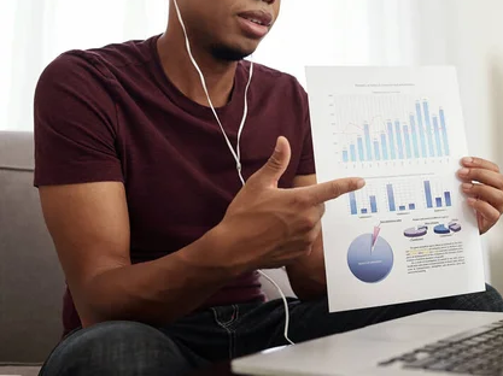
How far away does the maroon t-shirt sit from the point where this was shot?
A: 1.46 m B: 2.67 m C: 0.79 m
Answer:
A
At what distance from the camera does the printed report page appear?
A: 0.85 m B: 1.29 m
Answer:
B
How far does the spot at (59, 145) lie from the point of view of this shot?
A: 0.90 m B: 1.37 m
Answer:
B
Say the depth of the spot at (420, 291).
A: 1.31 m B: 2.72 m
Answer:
A
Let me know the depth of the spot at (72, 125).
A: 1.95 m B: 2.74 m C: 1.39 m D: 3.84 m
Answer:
C
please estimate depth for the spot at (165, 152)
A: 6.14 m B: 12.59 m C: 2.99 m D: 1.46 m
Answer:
D
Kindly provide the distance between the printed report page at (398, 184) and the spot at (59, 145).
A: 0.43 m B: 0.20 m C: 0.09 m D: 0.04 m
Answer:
A
